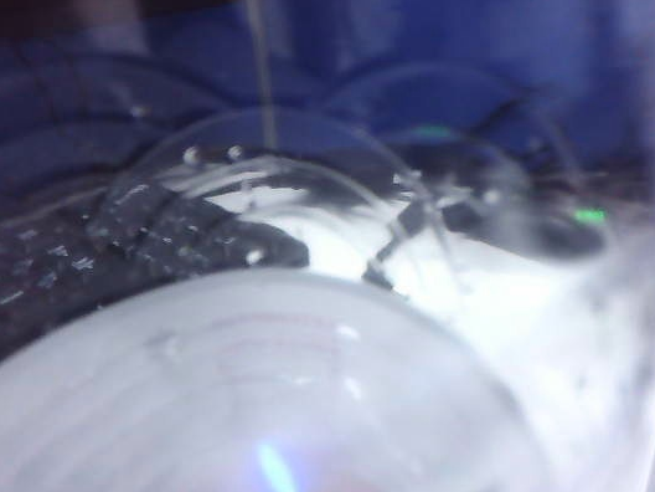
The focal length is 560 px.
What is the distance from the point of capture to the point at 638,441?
0.21m

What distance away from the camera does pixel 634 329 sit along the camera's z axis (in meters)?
0.26

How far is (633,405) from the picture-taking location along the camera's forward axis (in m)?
0.22

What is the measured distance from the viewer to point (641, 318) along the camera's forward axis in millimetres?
268

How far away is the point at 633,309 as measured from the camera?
0.27 meters

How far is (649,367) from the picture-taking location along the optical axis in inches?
9.42
